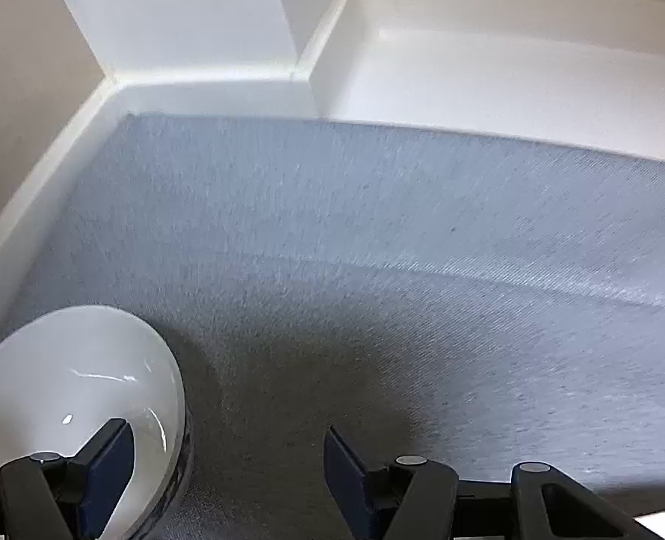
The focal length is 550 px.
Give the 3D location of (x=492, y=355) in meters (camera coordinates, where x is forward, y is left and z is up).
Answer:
(0.243, -0.073, -0.037)

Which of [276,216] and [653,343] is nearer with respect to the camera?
[653,343]

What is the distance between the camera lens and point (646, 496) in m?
0.189

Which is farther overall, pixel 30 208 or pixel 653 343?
pixel 30 208

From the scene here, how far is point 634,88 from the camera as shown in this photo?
32.1cm

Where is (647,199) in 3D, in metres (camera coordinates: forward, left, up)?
(0.278, -0.180, 0.041)

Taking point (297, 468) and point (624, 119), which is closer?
point (297, 468)

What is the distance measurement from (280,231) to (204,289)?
0.173ft

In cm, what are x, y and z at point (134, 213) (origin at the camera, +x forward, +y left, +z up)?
(33.8, 12.4, 3.7)

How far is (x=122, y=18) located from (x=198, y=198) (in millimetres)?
142

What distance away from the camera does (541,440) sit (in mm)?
215

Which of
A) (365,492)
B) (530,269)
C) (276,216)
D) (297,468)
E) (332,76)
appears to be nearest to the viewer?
(365,492)

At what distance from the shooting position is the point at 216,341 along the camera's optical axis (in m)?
0.272

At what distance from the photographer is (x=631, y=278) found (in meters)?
0.251

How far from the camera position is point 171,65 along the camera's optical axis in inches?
14.44

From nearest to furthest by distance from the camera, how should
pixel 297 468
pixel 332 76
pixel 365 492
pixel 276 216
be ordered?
pixel 365 492
pixel 297 468
pixel 276 216
pixel 332 76

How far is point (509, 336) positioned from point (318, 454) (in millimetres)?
101

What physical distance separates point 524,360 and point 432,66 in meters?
0.235

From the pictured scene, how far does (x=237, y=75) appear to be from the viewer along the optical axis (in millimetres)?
357

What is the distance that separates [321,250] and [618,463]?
0.181 metres

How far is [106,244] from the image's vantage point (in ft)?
1.073

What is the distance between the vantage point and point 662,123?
302 millimetres

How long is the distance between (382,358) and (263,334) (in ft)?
0.198
